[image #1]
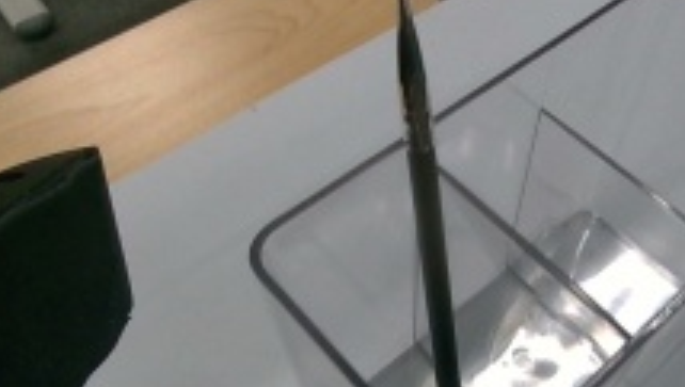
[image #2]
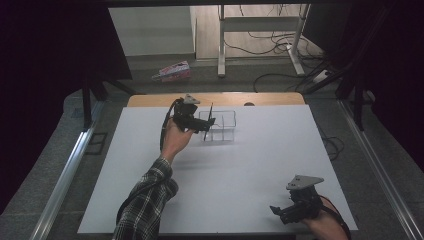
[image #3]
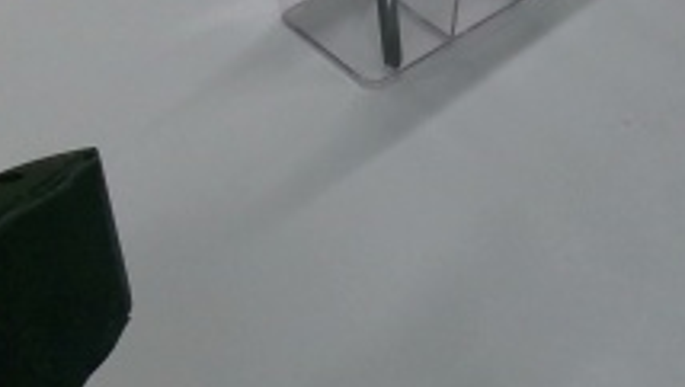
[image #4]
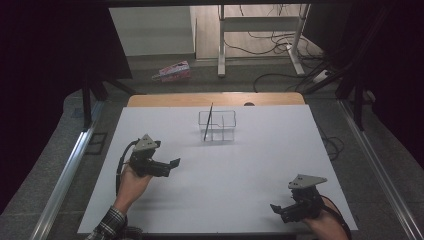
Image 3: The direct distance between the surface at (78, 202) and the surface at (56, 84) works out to 20.7 centimetres.
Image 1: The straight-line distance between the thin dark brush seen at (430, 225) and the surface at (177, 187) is 15.2 centimetres.
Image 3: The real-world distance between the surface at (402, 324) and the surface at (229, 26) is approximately 15.0 centimetres.
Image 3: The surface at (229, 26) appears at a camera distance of 29.1 centimetres.
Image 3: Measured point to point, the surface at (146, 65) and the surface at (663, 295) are 20.5 centimetres apart.
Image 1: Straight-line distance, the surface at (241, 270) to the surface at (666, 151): 14.5 centimetres.
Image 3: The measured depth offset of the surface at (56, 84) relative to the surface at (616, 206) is 4.2 centimetres.
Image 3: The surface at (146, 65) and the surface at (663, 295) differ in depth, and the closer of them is the surface at (663, 295).
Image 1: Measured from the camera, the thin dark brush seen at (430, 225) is 14.1 centimetres away.
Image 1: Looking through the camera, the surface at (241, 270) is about 24.7 centimetres away.
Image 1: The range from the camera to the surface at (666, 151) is 19.6 centimetres.
